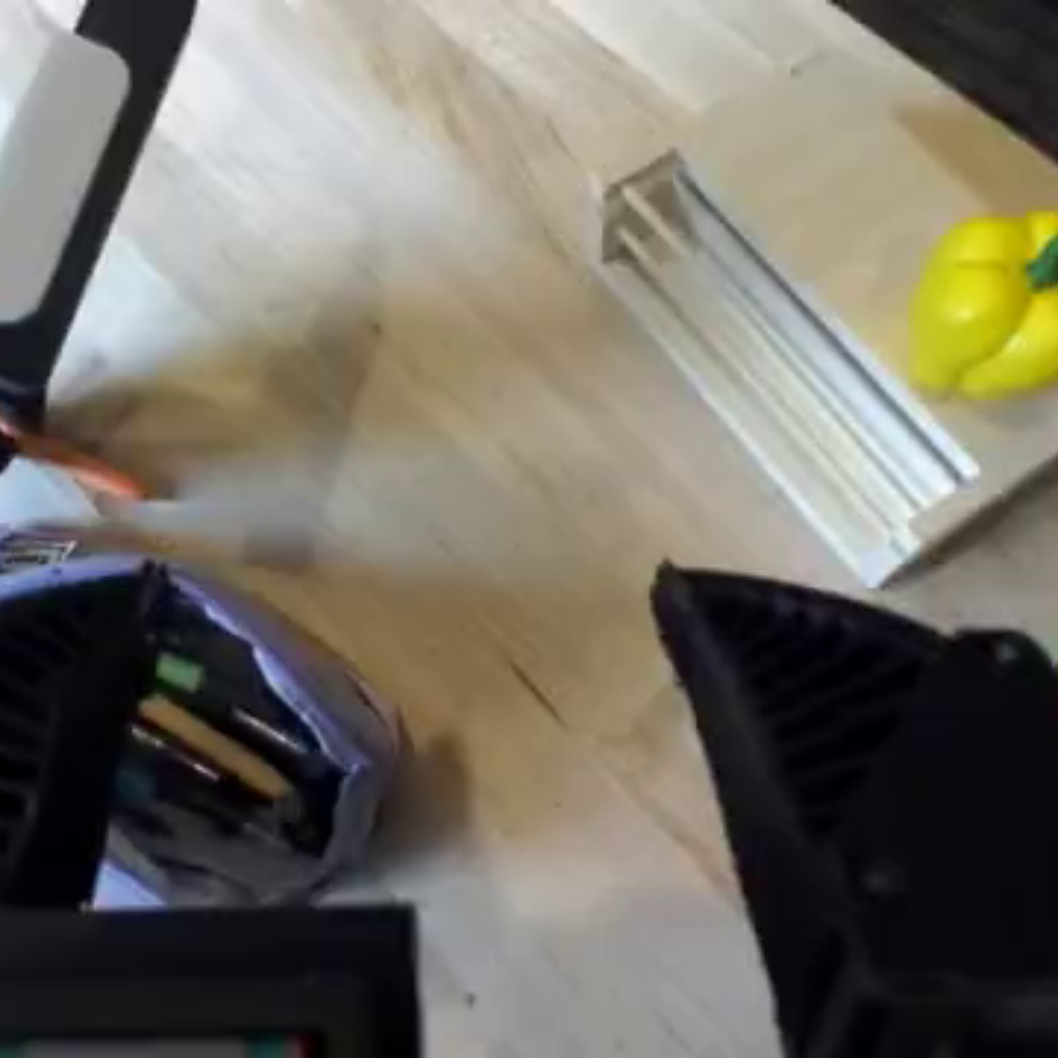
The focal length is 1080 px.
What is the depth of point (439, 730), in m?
0.423
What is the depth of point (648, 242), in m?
0.453
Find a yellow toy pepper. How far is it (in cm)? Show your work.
Position in the image: (1021, 304)
Edge pixels: (1006, 218), (1025, 388)
Size in the image = √((1025 − 1006)² + (388 − 218)²) = 171 px
Actual size ≈ 5.3 cm
Depth = focal length × actual size ÷ size in the image = 1080 × 5.3 ÷ 171 = 33.5 cm
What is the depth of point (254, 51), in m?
0.540
